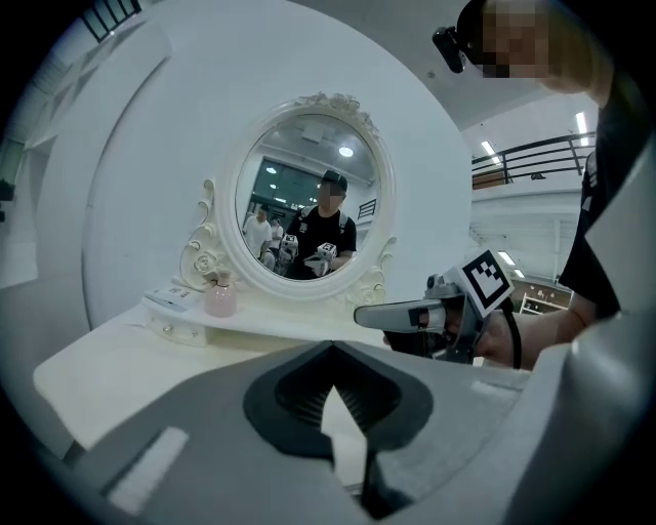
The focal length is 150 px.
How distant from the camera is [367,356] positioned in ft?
0.263

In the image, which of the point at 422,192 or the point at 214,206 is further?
the point at 422,192

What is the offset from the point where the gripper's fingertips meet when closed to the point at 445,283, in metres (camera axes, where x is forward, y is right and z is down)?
(0.066, 0.144, -0.028)

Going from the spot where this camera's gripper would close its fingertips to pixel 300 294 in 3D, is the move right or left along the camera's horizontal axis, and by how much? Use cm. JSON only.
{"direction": "left", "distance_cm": 9.3}

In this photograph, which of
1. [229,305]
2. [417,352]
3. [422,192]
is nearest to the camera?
[417,352]

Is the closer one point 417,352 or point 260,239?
point 417,352

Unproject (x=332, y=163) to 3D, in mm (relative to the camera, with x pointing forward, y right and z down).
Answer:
(465, 10, -336)

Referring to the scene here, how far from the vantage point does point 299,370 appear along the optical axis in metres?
0.064

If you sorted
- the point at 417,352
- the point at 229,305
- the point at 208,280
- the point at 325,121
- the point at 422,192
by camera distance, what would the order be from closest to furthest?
the point at 417,352 → the point at 229,305 → the point at 208,280 → the point at 325,121 → the point at 422,192

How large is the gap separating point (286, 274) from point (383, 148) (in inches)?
21.11

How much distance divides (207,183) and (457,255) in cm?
109.9

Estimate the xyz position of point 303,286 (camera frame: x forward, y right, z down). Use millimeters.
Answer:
(454, -77, 67)

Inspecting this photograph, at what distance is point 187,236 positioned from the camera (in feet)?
1.111

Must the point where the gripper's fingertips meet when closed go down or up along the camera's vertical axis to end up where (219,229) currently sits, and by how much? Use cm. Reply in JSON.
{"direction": "up", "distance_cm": 14.5}

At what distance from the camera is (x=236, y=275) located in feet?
1.287

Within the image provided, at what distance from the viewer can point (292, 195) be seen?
1.477 feet

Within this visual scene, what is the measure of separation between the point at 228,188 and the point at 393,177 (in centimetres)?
51.2

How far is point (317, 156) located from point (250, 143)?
8.31 inches

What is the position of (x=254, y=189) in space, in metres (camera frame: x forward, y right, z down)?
(0.408, -0.222, -0.223)

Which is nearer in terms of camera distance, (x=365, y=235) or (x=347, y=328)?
(x=347, y=328)

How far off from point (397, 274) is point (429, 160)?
0.547 meters

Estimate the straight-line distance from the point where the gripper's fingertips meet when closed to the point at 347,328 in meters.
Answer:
0.381

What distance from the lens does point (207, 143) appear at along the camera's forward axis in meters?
0.325

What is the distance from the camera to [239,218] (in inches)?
15.82

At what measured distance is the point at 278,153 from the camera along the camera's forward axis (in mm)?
410

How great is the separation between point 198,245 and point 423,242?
789mm

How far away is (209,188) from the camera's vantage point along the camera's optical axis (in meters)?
0.331
